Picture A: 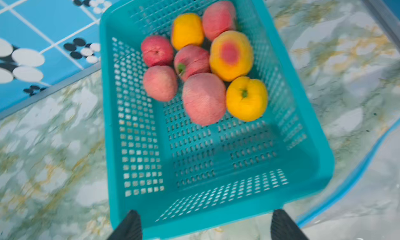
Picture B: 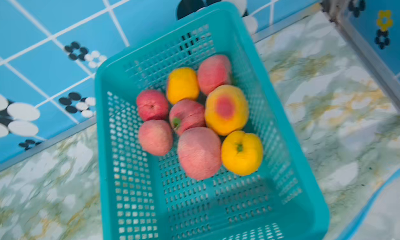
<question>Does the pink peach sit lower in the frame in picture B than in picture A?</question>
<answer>Yes</answer>
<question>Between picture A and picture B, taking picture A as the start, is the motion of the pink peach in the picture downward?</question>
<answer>Yes</answer>
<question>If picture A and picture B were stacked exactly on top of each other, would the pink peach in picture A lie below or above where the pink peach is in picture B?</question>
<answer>Above</answer>
